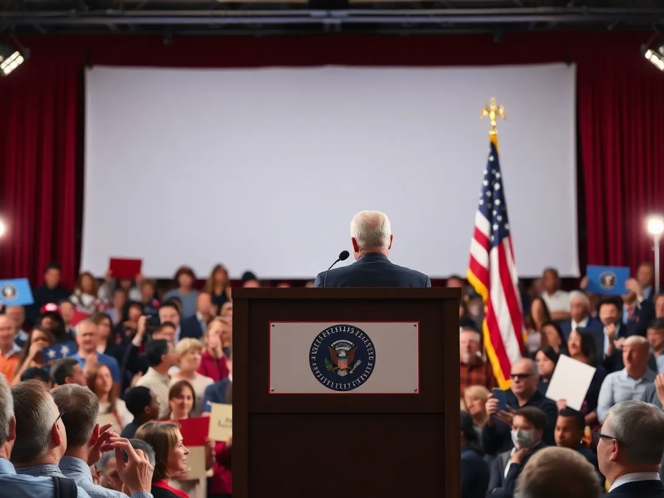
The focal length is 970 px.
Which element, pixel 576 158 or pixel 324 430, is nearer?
pixel 324 430

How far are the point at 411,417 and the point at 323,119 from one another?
998 centimetres

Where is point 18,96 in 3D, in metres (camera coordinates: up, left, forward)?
(1.99, 4.09, 12.53)

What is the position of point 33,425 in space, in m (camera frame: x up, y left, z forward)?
(-0.46, 0.78, 2.52)

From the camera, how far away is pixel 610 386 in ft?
19.8

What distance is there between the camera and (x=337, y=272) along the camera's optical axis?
3.44m

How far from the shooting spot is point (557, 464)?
7.33 feet

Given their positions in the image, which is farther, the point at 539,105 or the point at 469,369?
the point at 539,105

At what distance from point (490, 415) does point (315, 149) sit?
7.21 m

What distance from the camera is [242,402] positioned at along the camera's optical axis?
2.40 m

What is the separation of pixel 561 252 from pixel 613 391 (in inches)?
242

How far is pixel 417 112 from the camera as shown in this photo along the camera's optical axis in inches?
479

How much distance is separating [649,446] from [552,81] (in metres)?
9.67

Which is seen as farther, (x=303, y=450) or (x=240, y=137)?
(x=240, y=137)

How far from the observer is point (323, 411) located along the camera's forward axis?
240 cm

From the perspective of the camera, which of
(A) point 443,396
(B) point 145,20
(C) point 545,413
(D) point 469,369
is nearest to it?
(A) point 443,396

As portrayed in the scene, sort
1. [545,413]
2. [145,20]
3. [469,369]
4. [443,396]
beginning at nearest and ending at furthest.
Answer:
1. [443,396]
2. [545,413]
3. [469,369]
4. [145,20]

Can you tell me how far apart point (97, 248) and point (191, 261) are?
121cm

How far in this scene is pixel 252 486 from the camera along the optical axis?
242 centimetres

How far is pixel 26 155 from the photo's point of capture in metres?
12.5

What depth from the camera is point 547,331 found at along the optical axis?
7.50m

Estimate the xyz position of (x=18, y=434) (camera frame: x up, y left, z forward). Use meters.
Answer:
(-0.49, 0.82, 2.52)

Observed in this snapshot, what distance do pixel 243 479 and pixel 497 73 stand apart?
10.4 metres
